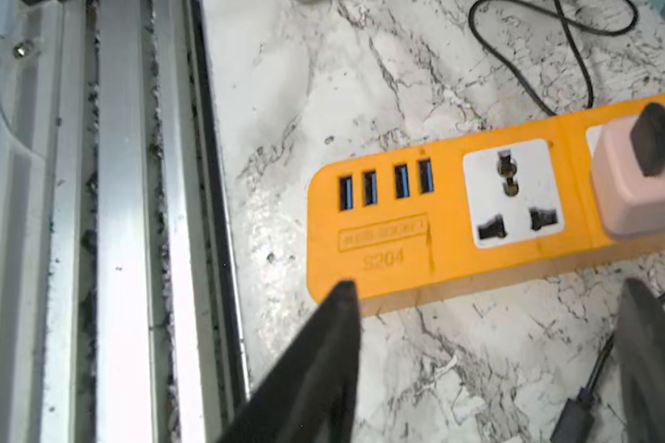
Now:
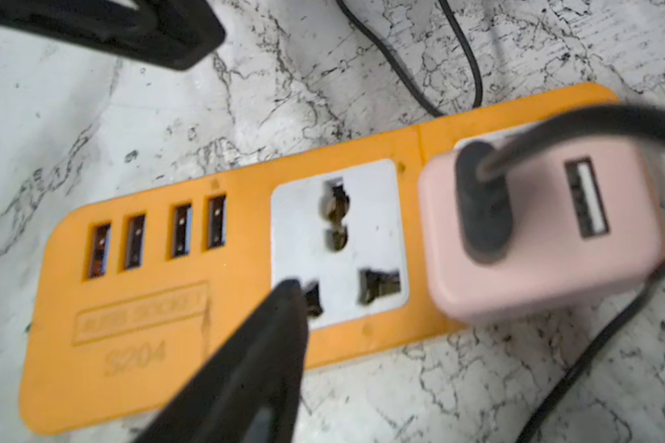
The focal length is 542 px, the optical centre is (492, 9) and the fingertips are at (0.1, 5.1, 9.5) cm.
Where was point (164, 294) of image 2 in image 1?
[397, 221]
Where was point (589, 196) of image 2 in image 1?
out of view
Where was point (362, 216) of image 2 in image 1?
[527, 175]
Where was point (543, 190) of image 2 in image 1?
out of view
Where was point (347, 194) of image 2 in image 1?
[514, 161]
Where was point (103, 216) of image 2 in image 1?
[346, 170]
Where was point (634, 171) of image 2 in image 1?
out of view
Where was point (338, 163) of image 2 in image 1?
[506, 140]
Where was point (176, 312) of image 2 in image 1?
[407, 232]
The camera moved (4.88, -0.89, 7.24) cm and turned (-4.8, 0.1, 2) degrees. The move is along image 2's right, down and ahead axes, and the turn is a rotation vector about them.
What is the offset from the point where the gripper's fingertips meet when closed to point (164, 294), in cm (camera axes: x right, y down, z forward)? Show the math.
In image 1: (397, 221)
Lens distortion: small
With the camera's turn undone = (397, 221) rotated by (4.8, -0.1, -2) degrees = (405, 173)
Parallax in x = 405 - 164 = 241 px
Pixels from centre = 405 - 492 = -87 px
Depth = (focal length · move right - pixels from centre · move ahead) / parallax = (542 · 4.88 - (-87) · 7.24) / 241 = (2644.96 - (-629.88)) / 241 = 3274.84 / 241 = 13.6 cm
Right of the camera ≈ -8.2 cm
Down from the camera ≈ 6.7 cm
Offset = (right, down, depth) - fingertips = (-8.2, 6.7, 13.6) - (0.1, 5.1, 9.5) = (-8.3, 1.6, 4.1) cm
Would the fingertips close on that exact spot? no
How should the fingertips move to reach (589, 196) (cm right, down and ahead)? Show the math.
In image 1: out of view, so can't triangulate
Depth ≈ 9.5 cm
Right of the camera ≈ 1.7 cm
Down from the camera ≈ 3.1 cm
Offset = (right, down, depth) - fingertips = (1.7, 3.1, 9.5) - (0.1, 5.1, 9.5) = (1.6, -2.0, 0.0) cm
Would the fingertips close on that exact spot? maybe
